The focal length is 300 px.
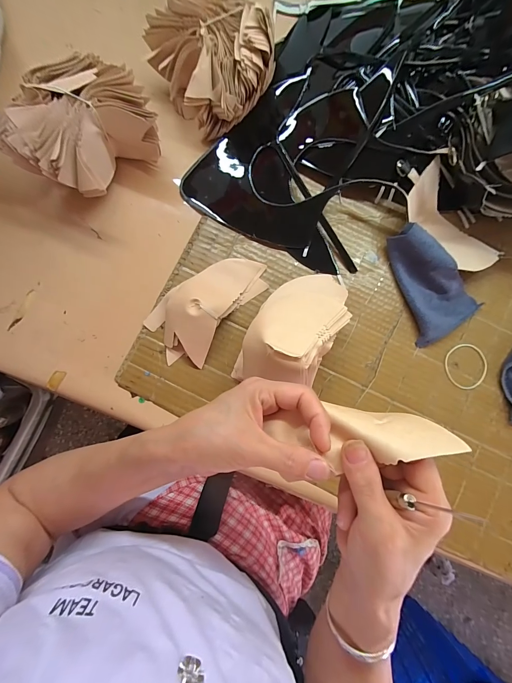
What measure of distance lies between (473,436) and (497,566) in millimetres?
152

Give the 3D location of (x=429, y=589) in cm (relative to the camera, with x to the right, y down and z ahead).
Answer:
(64.2, 91.4, 109.7)

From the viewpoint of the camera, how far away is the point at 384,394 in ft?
1.241

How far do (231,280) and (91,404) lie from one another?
0.230 m

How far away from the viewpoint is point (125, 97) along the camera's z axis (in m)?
0.331

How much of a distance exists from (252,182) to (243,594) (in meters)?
0.460

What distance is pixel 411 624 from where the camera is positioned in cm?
97.9

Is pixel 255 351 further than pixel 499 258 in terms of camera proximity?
No

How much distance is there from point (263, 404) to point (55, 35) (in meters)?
0.591

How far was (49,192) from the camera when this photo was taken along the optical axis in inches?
15.74

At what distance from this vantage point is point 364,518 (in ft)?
0.632

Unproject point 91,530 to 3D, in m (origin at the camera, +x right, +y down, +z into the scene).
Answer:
(-0.184, 0.212, 0.334)

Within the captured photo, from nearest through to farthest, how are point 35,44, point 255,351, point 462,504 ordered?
point 255,351 < point 462,504 < point 35,44

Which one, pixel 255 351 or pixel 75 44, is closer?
pixel 255 351

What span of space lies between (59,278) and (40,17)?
0.381 m

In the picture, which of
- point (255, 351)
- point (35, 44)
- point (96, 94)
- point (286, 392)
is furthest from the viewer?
point (35, 44)

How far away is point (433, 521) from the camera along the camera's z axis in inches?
7.57

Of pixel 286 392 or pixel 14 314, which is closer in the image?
pixel 286 392

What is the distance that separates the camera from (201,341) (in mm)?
356

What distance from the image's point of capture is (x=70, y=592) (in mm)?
198

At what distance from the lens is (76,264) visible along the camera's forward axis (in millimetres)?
389

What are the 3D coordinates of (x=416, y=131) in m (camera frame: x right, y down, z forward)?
(0.192, -0.251, 0.355)

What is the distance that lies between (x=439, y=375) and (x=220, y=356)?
0.931 ft
